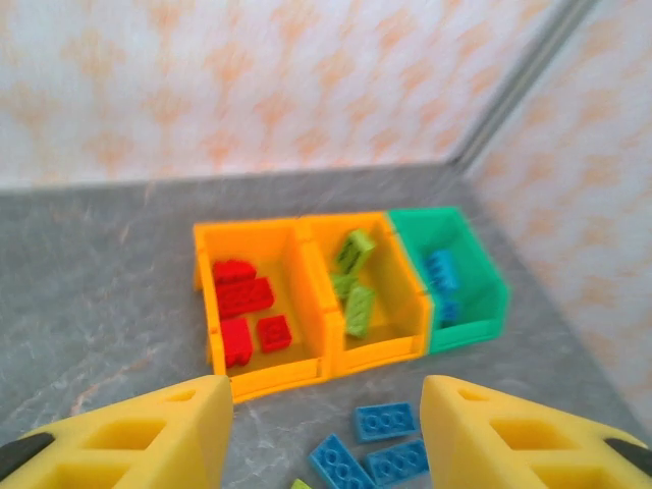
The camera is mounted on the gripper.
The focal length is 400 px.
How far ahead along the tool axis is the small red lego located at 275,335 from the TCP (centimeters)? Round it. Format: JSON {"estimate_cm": 28}
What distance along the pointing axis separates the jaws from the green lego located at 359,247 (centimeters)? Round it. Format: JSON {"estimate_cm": 38}
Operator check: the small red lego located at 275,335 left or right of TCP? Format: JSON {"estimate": "left"}
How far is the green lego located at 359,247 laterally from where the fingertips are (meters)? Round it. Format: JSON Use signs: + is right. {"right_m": 0.04}
